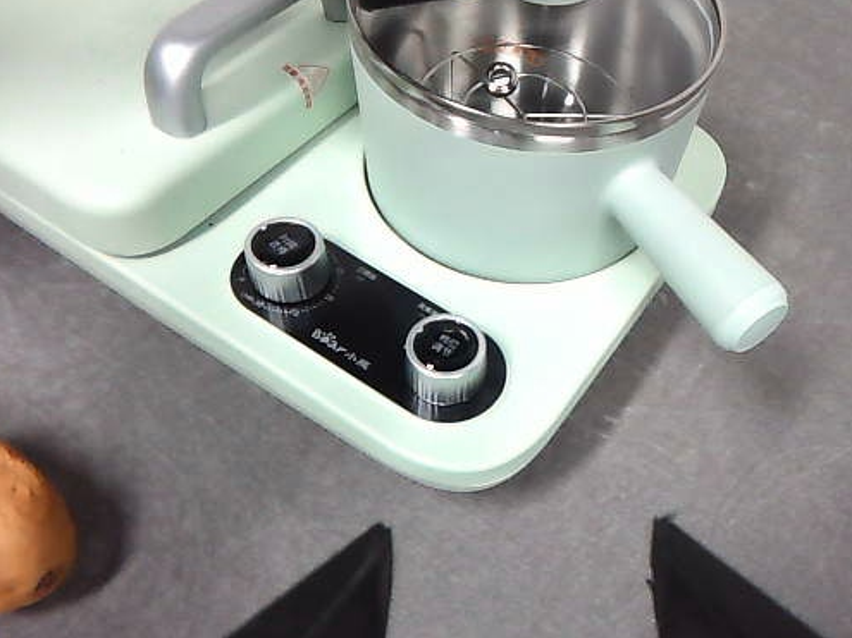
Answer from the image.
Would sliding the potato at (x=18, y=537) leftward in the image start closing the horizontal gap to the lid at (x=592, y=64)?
no

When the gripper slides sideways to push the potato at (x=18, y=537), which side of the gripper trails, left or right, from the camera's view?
right

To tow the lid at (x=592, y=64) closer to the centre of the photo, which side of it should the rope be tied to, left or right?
left

